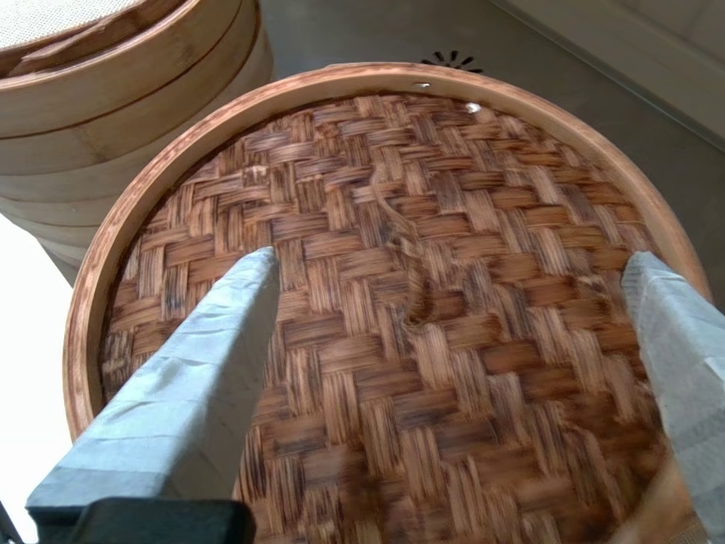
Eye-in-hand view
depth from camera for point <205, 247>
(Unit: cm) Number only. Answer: 23.2
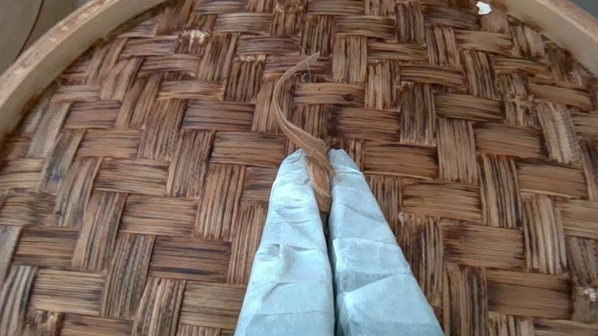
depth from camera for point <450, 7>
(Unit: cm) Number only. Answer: 18.4
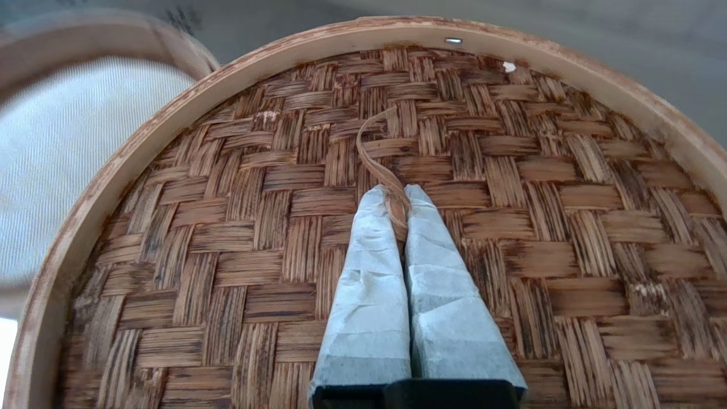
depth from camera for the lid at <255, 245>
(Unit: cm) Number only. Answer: 14.3
